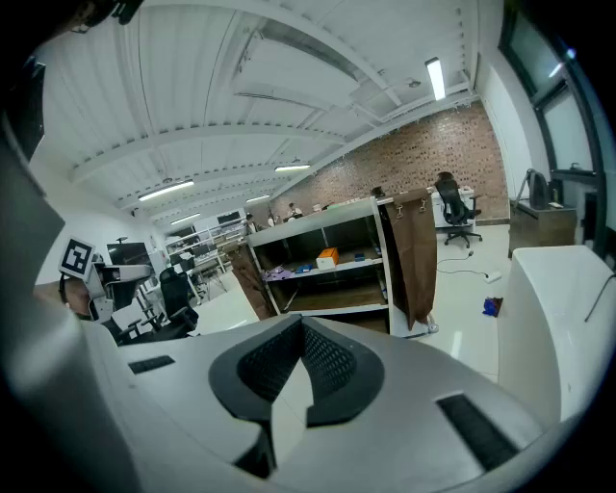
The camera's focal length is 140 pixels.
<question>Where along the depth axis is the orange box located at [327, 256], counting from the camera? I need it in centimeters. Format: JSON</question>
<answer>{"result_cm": 75.2}</answer>
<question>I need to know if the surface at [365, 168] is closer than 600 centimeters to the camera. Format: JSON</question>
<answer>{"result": true}</answer>
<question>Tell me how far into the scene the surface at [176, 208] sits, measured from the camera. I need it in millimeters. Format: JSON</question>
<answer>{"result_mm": 3587}</answer>
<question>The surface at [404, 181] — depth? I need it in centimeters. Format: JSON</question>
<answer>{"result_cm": 287.3}</answer>
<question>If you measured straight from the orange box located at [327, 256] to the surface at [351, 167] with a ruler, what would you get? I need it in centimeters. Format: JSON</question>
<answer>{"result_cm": 393.3}</answer>
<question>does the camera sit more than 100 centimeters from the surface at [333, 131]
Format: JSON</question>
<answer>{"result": true}</answer>
